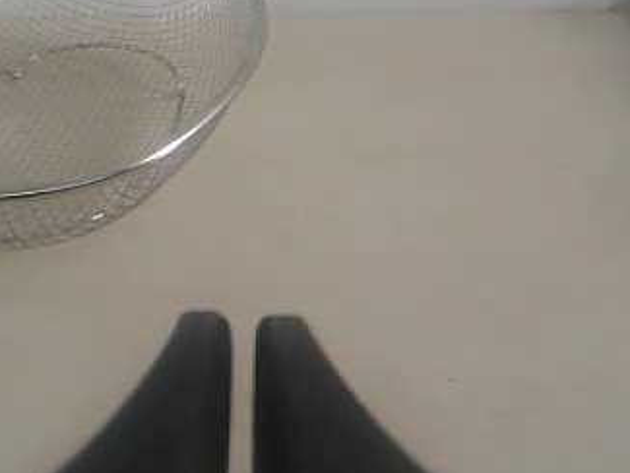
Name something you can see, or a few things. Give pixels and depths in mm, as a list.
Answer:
- basket (31, 90): 567 mm

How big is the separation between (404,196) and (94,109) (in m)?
0.191

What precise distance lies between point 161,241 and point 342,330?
0.335ft

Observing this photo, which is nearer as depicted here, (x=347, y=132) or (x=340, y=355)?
(x=340, y=355)

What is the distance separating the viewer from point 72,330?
400 mm

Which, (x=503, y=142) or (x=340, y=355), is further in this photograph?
(x=503, y=142)

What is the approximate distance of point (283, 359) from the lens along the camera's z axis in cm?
11.1

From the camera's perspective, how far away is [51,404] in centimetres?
36.5

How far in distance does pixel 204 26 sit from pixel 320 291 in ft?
0.766

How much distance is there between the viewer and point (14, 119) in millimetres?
536

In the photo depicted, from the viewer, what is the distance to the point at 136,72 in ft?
1.943

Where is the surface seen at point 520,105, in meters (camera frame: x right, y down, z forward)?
(0.127, -0.081, 0.595)

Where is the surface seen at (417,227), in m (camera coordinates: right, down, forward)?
(0.051, -0.005, 0.478)

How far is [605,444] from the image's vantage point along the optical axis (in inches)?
14.67

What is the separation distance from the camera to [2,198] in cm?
36.9

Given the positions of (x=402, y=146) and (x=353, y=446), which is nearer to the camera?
(x=353, y=446)

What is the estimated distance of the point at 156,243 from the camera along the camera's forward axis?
45.3 cm

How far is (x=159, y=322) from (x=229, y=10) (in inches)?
9.38
